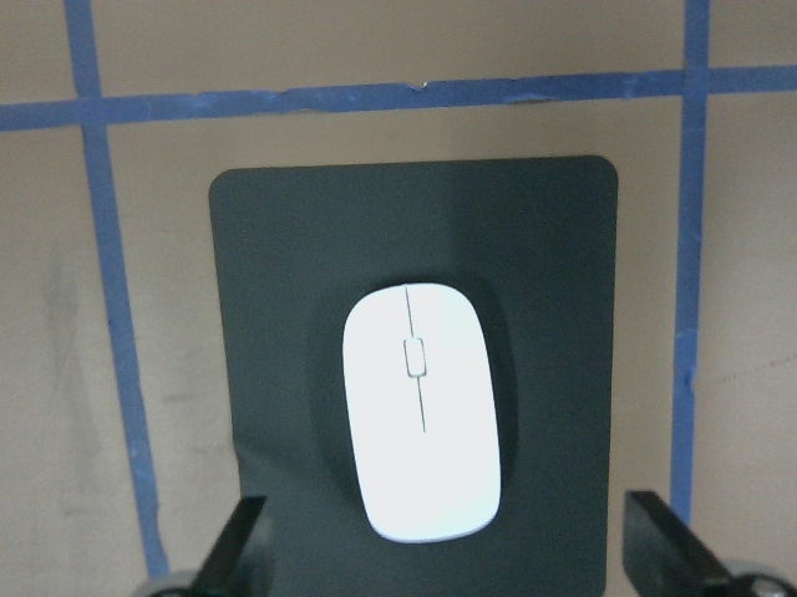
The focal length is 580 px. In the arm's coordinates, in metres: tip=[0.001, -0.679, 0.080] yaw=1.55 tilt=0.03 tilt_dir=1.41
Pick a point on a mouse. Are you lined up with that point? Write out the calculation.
Mouse: pixel (416, 363)
Spot straight below the gripper: (427, 424)
Error right in the picture ≈ -0.004 m
Error up in the picture ≈ 0.025 m
Picture right, in the arm's axes = (cos(yaw), sin(yaw)) = (cos(1.55), sin(1.55)) = (0.021, 1.000)
Picture up, in the arm's axes = (-sin(yaw), cos(yaw)) = (-1.000, 0.021)
Move = error right × picture right + error up × picture up = -0.004 × (0.021, 1.000) + 0.025 × (-1.000, 0.021) = (-0.025, -0.003) m
New position = tip + move = (0.001, -0.679) + (-0.025, -0.003) = (-0.024, -0.682) m
Length of the move = √((-0.025)² + (-0.003)²) = 0.025 m
Lined up (within 0.02 m)? 0.025 ≥ 0.02, so no
